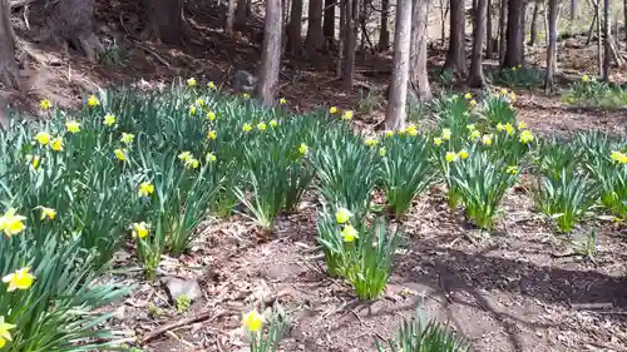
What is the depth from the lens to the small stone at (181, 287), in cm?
263.3
